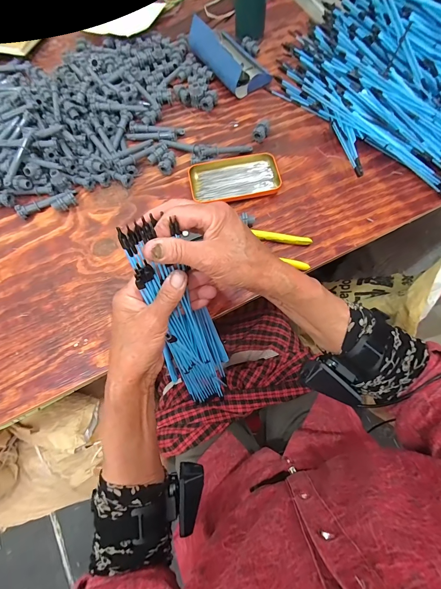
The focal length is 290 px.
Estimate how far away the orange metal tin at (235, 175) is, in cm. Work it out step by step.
Edge pixels: (190, 186), (279, 171)
Physical span: about 14.9 cm
Span in the image = sqrt((279 - 190)^2 + (186 - 171)^2) = 90 px
Depth = focal length * physical span / span in the image = 290 * 14.9 / 90 = 48.0 cm
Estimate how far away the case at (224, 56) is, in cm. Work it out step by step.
Edge pixels: (193, 16), (264, 87)
Physical span: about 19.0 cm
Span in the image = sqrt((264 - 193)^2 + (87 - 16)^2) = 100 px
Depth = focal length * physical span / span in the image = 290 * 19.0 / 100 = 55.1 cm
